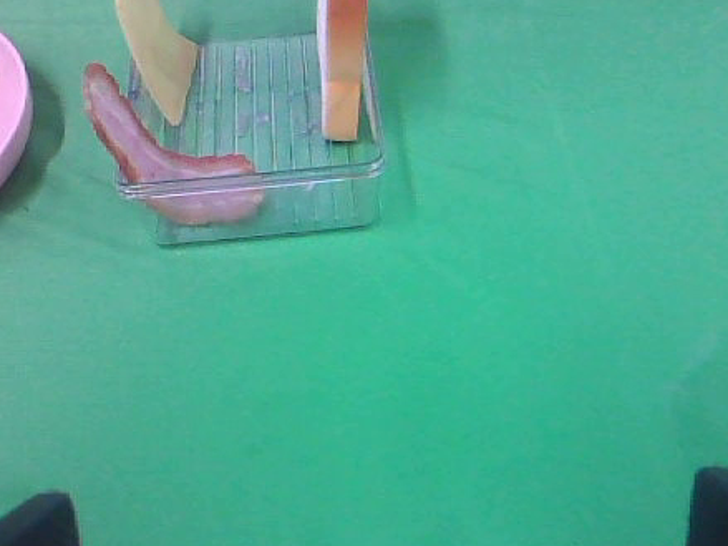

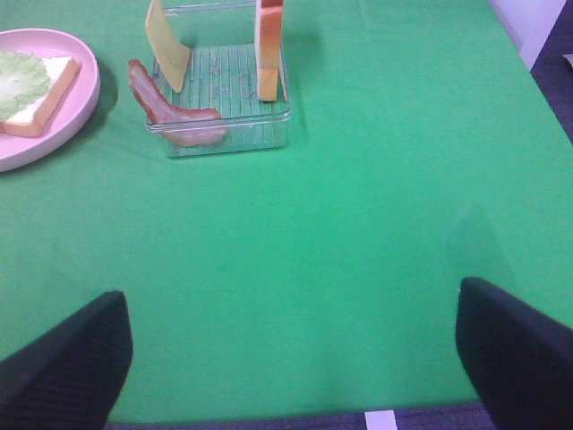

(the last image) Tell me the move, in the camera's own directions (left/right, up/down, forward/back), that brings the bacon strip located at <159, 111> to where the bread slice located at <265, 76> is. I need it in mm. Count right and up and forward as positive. 97, 42, 34
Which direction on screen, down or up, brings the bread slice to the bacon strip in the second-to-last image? down
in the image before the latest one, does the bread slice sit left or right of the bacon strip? right
